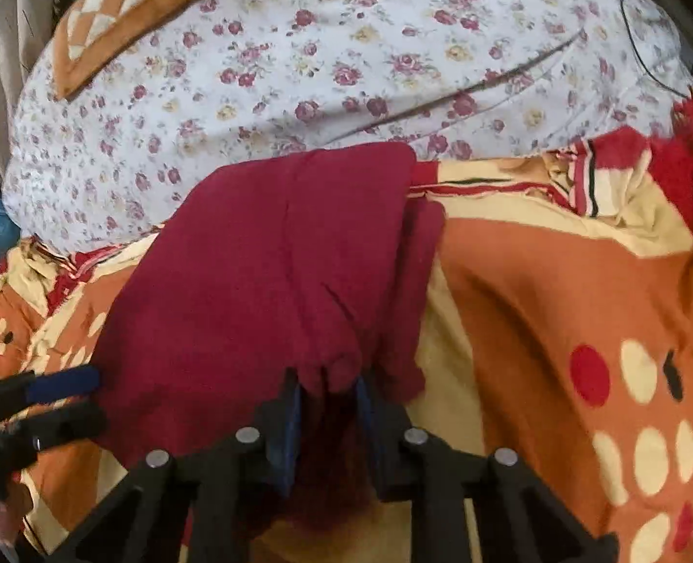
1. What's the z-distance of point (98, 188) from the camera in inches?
14 in
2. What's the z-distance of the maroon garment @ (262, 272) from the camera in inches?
6 in
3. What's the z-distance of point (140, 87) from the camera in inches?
11 in
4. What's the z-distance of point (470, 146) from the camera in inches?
11 in
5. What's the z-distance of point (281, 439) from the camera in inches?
3 in
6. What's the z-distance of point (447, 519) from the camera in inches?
2 in
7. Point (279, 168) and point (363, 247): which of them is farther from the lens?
point (279, 168)
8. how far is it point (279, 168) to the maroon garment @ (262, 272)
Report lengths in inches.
4 in
